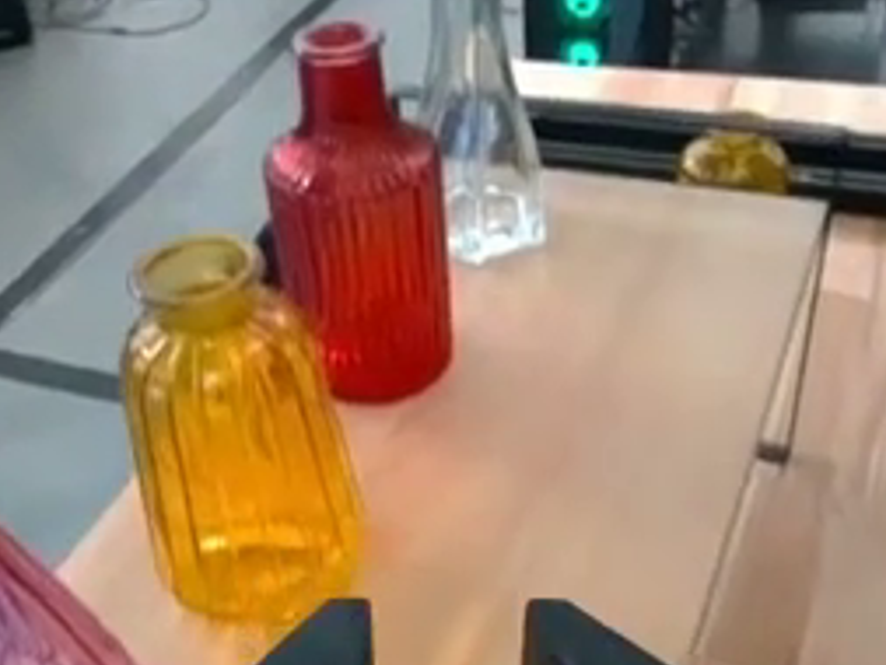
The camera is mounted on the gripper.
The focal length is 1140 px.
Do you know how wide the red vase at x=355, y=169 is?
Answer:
56mm
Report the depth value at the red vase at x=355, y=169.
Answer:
361mm
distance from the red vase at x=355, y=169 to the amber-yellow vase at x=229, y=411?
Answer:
105mm
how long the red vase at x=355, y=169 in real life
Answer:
128mm
